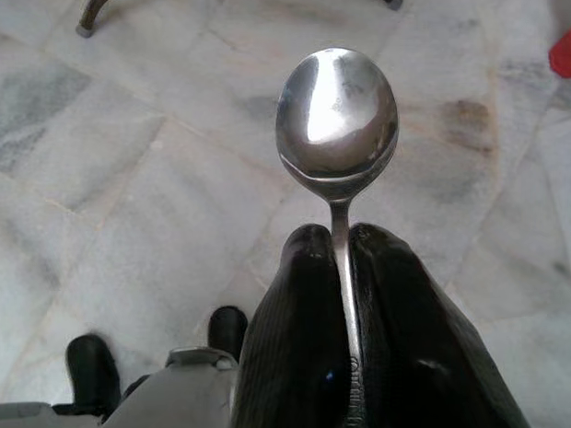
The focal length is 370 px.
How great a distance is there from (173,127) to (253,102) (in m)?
0.162

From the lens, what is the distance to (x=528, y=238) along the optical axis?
666mm

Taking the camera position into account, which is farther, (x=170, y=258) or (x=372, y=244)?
(x=170, y=258)

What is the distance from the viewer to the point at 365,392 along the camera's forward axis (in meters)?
0.068

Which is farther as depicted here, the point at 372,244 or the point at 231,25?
the point at 231,25

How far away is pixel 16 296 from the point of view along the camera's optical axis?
66.7cm

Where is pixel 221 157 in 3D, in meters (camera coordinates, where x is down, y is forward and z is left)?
(-0.106, 0.697, 0.120)

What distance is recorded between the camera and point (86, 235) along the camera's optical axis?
68.1 cm

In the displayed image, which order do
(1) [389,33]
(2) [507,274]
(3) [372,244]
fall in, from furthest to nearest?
(1) [389,33]
(2) [507,274]
(3) [372,244]

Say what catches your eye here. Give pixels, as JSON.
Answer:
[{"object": "mirror-silver spoon", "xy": [336, 110]}]

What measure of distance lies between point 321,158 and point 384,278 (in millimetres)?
47

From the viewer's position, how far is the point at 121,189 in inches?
27.35

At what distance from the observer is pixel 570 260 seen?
0.658m

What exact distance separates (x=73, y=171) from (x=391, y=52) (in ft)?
2.185

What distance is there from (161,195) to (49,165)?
0.767ft

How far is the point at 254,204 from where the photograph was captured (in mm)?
679

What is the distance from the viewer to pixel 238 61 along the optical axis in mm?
734

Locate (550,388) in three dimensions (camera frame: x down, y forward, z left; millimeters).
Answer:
(297, 629, -449)
